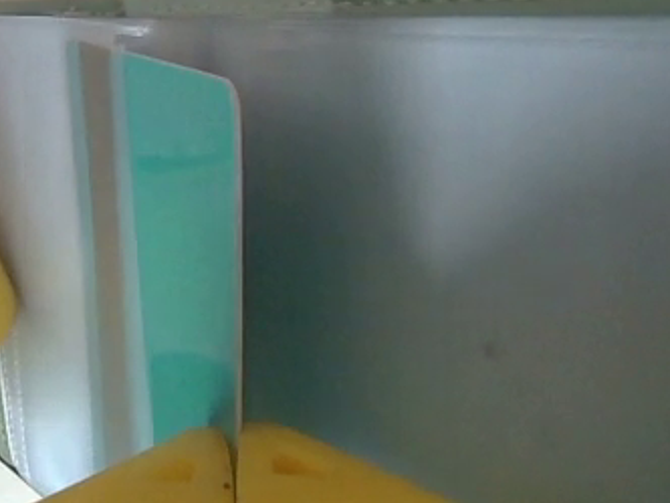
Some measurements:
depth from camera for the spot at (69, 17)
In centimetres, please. 12.5 centimetres.
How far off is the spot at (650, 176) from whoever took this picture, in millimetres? 78 millimetres.
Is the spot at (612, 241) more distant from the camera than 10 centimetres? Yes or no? No.
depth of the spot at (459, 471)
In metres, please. 0.100 metres.
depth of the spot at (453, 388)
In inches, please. 3.8 inches.
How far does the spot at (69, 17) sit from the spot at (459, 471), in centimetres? 9.0 centimetres.
